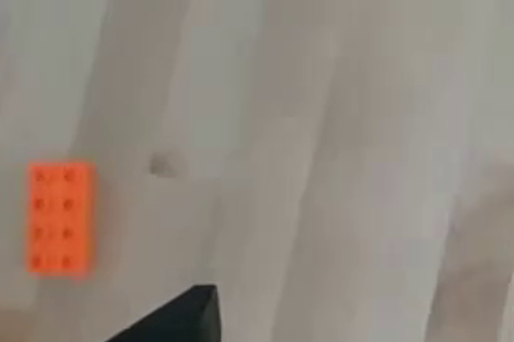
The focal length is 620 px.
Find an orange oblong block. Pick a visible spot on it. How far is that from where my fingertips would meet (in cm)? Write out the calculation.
Where the fingertips would meet: pixel (365, 321), depth: about 10.9 cm
Orange oblong block: pixel (61, 186), depth: about 34.5 cm
Forward = object depth - fingertip depth = 34.5 - 10.9 = 23.6 cm
Right of the fingertips: about -14.8 cm
Down from the fingertips: about -3.6 cm
Straight-line distance = sqrt(forward^2 + right^2 + down^2) = sqrt(23.6^2 + (-14.8)^2 + (-3.6)^2) = 28.1 cm
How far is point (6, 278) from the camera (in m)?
0.360
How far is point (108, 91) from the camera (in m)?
0.367
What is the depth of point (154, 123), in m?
0.370
